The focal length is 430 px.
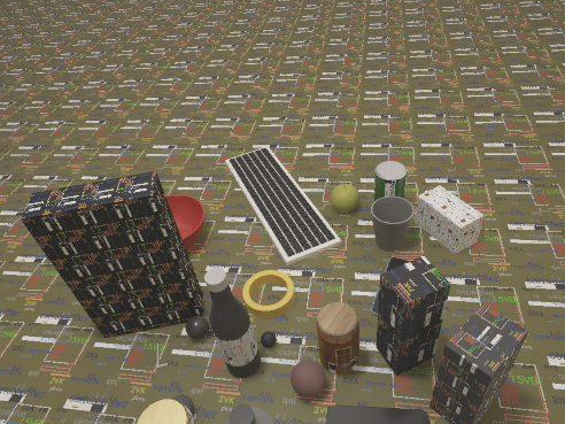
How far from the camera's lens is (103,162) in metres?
1.302

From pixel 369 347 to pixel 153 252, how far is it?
39.9 cm

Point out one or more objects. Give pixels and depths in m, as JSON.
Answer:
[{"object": "ball", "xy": [198, 328], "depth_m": 0.770}, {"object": "box", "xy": [410, 314], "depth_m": 0.594}]

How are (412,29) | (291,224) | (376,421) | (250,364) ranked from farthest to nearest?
(412,29) > (291,224) > (250,364) > (376,421)

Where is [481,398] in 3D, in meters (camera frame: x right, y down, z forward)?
(0.252, 0.235, 0.541)

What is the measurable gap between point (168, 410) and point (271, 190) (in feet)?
2.010

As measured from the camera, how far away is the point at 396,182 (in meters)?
0.900

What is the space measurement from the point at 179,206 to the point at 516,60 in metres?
1.243

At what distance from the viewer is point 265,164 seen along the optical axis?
3.828 feet

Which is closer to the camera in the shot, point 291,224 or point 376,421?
point 376,421

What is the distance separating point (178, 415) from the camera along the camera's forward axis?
573mm

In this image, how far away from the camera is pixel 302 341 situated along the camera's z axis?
2.518ft

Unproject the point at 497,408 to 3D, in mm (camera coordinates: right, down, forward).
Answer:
(324, 296, 643)

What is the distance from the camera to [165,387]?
0.731m

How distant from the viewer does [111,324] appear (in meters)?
0.798

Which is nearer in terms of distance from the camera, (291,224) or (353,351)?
(353,351)

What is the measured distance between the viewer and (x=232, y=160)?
47.32 inches

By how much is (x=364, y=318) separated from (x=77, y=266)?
49.9 centimetres
